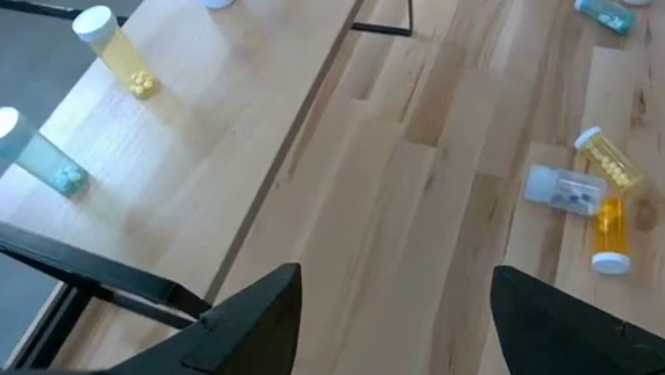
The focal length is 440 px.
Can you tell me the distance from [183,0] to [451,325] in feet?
1.194

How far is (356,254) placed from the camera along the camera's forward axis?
1.331ft

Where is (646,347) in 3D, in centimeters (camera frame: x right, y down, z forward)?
(4.7, 2.4, 6.1)

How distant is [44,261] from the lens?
25.2 cm

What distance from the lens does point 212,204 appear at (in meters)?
0.283

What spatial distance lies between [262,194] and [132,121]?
12.5 centimetres

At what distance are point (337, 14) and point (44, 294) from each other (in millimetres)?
1540

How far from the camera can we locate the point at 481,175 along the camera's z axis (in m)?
0.419

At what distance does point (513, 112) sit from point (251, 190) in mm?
303

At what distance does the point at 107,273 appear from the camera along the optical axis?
0.233 m

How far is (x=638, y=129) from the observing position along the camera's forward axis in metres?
0.409

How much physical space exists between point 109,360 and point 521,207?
0.399 meters

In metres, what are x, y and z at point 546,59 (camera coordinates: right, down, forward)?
(0.237, -0.142, 0.477)

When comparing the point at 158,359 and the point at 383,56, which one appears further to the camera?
the point at 383,56

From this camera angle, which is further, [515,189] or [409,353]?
[515,189]

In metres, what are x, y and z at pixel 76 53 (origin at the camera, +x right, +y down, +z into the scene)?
(-1.153, -0.602, 2.098)

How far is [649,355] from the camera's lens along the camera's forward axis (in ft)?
0.193

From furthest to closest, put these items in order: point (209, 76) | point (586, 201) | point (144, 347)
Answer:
point (144, 347), point (586, 201), point (209, 76)

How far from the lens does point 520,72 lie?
47.4cm

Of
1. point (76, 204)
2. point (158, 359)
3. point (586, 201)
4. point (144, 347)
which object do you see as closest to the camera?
point (158, 359)

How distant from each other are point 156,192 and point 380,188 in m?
0.214

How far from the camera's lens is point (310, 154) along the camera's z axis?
0.476m

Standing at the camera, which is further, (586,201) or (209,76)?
(586,201)
